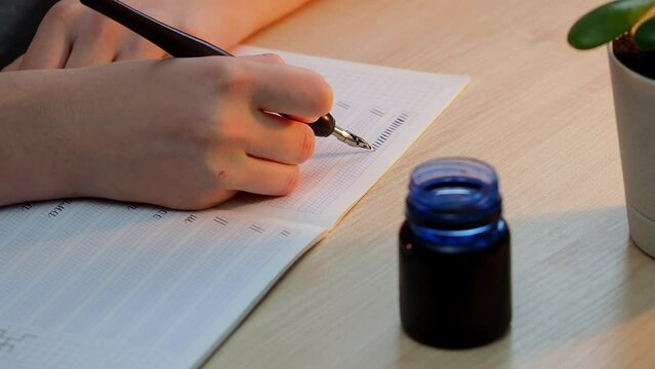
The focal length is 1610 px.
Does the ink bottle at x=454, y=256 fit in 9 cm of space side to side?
yep

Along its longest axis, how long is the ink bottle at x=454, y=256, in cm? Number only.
7.5

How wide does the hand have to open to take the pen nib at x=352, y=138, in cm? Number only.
0.6

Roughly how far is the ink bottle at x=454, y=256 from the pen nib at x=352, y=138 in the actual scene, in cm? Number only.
17.7

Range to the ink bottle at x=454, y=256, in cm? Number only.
63.0

